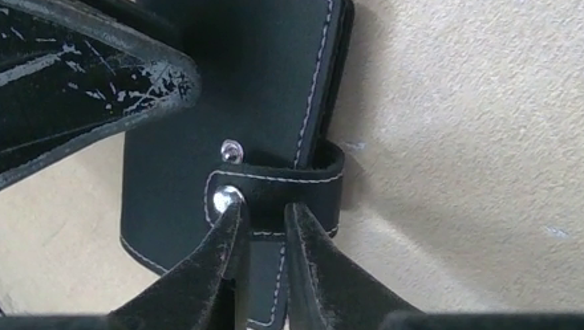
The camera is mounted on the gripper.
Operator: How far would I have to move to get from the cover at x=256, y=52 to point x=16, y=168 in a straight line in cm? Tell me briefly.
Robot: Straight line: 6.7cm.
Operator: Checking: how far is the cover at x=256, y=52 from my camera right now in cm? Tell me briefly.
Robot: Around 15.6cm.
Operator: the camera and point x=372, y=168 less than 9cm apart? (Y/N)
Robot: N
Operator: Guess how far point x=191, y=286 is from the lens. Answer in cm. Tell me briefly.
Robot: Looks like 8.9cm.
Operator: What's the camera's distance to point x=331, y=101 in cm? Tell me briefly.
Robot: Looks like 15.8cm.
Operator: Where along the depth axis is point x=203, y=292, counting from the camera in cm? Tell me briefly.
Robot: Somewhere near 8.8cm.
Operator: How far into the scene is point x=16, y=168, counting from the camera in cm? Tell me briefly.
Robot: Estimated at 13.0cm.
